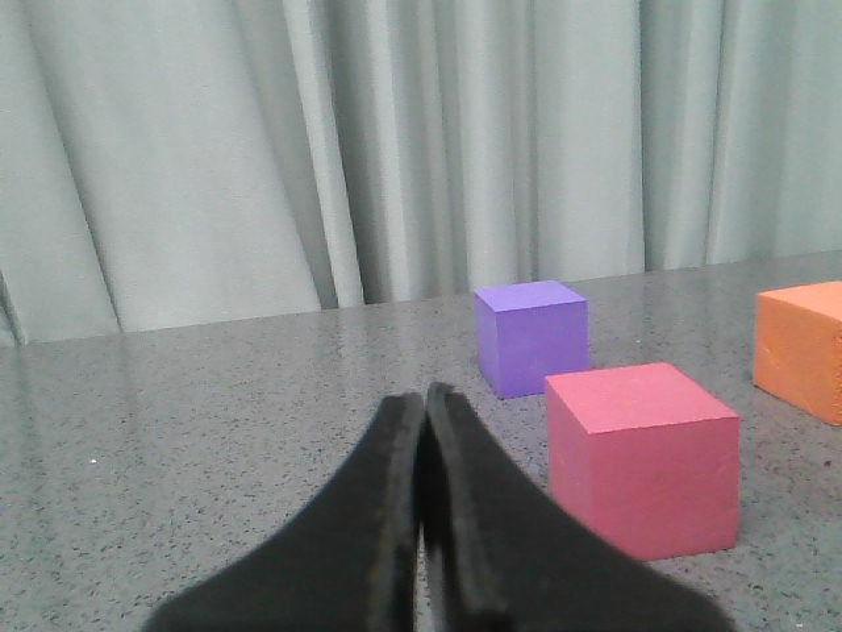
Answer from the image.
The orange cube seen at column 799, row 319 sits 362 mm from the camera.
A gripper closing on the purple cube seen at column 530, row 323 needs an opening of about 75 mm.
